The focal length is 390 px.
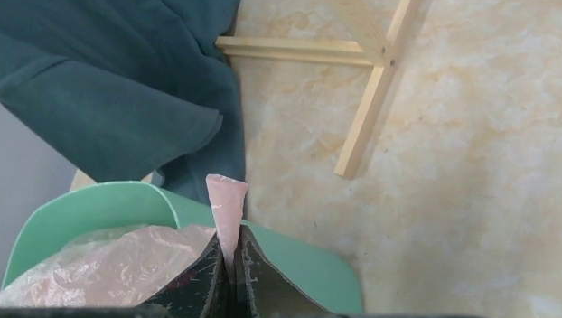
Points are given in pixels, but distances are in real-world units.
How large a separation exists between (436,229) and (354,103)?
169 millimetres

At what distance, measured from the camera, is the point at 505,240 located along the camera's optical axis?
0.343 meters

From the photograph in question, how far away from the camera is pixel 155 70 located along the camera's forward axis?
1.851 feet

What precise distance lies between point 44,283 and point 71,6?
359mm

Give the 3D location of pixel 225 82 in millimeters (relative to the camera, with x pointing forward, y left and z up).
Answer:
(558, 80, 108)

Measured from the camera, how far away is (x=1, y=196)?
28.65 inches

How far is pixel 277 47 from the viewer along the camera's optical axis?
0.503 meters

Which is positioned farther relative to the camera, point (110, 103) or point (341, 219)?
point (341, 219)

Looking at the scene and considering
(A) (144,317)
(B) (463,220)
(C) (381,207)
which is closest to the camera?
(A) (144,317)

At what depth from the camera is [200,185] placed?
547 mm

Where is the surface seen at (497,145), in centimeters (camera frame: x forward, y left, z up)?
(37.0, -19.4, 1.1)

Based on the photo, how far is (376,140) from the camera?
1.430 feet

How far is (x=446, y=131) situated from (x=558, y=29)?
4.91 inches

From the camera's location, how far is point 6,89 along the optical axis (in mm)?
316

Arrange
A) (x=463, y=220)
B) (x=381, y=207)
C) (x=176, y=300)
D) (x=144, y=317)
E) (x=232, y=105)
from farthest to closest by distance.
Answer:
(x=232, y=105), (x=381, y=207), (x=463, y=220), (x=176, y=300), (x=144, y=317)

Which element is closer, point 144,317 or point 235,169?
point 144,317

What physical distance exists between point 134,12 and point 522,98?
496mm

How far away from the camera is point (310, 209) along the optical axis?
0.455 metres

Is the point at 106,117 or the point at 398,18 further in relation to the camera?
the point at 398,18

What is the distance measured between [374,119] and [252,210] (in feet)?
0.607

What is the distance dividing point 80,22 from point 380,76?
36.3 centimetres

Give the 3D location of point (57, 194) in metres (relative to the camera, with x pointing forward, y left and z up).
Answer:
(0.815, 0.493, -0.078)

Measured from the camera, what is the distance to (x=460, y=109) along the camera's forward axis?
0.398 metres
